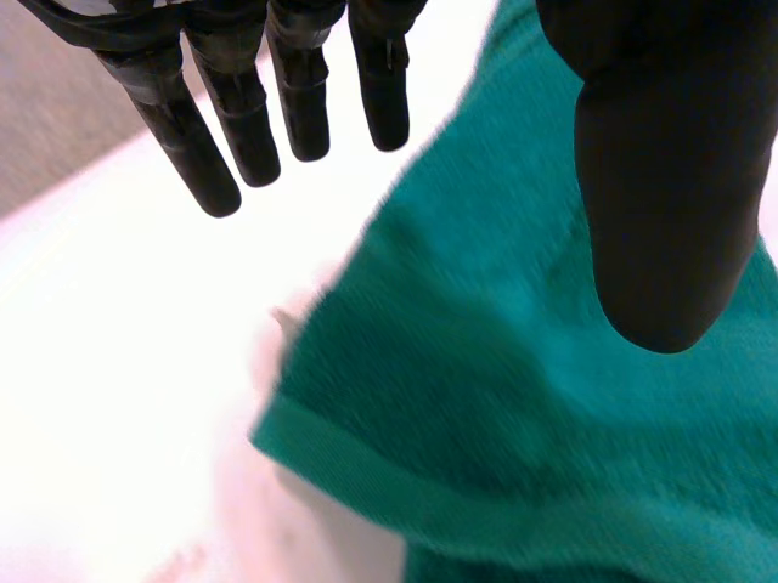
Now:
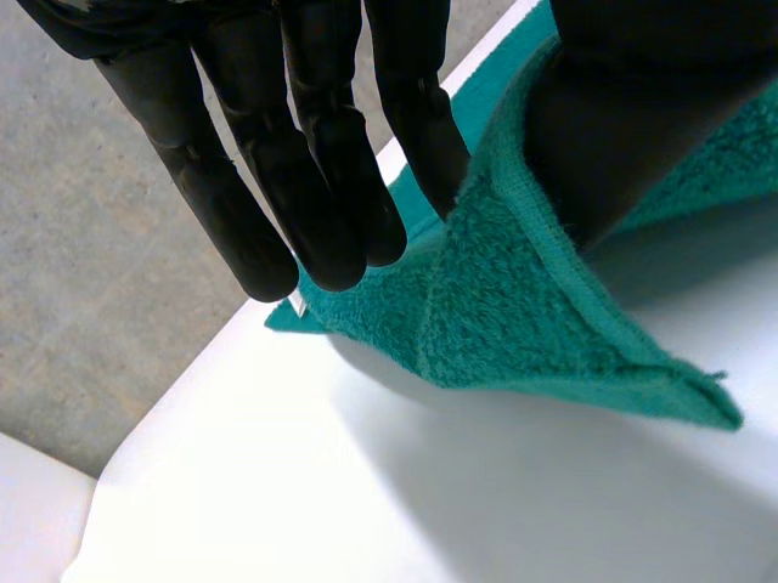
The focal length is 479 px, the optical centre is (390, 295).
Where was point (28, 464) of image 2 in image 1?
out of view
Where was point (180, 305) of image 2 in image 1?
[19, 161]
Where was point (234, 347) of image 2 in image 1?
[67, 219]
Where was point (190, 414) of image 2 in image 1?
[8, 270]
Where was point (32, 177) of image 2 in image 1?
out of view
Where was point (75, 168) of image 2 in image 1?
out of view
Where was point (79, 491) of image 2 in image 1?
out of view
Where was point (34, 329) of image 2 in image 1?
out of view
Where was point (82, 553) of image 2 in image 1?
out of view
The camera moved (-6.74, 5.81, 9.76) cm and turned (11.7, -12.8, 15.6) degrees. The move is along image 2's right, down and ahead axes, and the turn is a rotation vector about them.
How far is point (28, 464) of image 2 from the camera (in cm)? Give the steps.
Same point in image 1: out of view, so can't triangulate
Depth by eye ≈ 47.3 cm
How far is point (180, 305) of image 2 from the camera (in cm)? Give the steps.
Same point in image 1: (19, 161)
Lens distortion: small
With the camera's turn undone = (19, 161) rotated by (-11.7, 12.8, -15.6) degrees = (164, 347)
Parallax in y = 347 - 305 = 42 px
Pixels from centre = 347 - 295 = 52 px
Depth = (focal length · move down - pixels from centre · move ahead) / parallax = (479 · 5.81 - 52 · 9.76) / 42 = (2782.99 - 507.52) / 42 = 2275.47 / 42 = 54.2 cm
